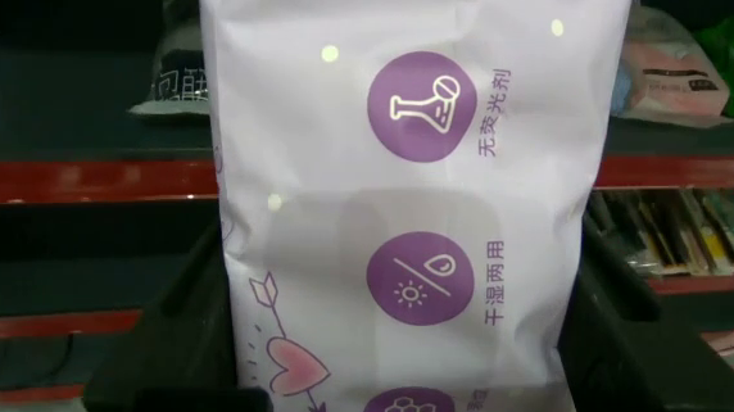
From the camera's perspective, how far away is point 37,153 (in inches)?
14.36

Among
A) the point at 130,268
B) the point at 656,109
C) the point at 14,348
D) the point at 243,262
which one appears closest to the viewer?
the point at 243,262

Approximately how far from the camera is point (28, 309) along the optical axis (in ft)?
2.251

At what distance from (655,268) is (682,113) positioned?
0.471m

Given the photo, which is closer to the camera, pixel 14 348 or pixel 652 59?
pixel 652 59

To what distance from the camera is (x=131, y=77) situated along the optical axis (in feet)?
1.376

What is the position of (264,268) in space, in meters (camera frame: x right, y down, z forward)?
(-0.021, 0.013, 0.087)

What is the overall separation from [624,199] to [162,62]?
87.1cm

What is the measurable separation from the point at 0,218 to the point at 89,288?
0.220 meters

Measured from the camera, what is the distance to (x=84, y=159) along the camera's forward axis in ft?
1.208

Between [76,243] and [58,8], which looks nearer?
[58,8]

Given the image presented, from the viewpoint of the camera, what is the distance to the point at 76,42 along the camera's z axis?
434 mm

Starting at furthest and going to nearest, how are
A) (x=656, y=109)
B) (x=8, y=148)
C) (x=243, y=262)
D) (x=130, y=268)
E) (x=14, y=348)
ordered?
1. (x=14, y=348)
2. (x=130, y=268)
3. (x=656, y=109)
4. (x=8, y=148)
5. (x=243, y=262)

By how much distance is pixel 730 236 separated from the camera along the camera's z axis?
2.813ft

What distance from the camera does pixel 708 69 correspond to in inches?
18.46

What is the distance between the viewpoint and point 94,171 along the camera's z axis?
0.372 metres

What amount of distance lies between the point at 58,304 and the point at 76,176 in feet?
1.500

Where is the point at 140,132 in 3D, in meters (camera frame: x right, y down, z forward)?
(-0.212, -0.068, 0.385)

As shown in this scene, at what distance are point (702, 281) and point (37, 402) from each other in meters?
1.480

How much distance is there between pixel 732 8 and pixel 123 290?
1024 millimetres

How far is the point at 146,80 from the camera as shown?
16.49 inches

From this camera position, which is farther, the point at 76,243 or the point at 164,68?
the point at 76,243

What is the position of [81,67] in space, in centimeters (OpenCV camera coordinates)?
(-29.3, -14.2, 42.0)
